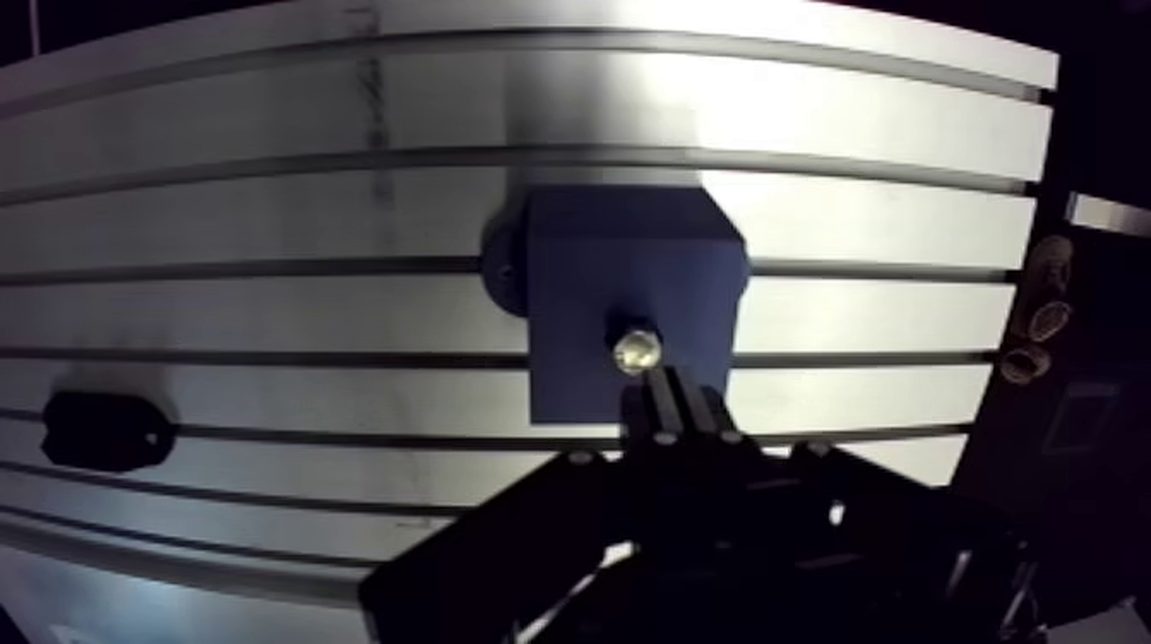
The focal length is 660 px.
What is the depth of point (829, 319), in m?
0.31
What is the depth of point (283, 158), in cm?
27.6
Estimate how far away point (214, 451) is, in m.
0.35
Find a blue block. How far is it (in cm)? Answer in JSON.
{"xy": [583, 274], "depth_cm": 22.0}
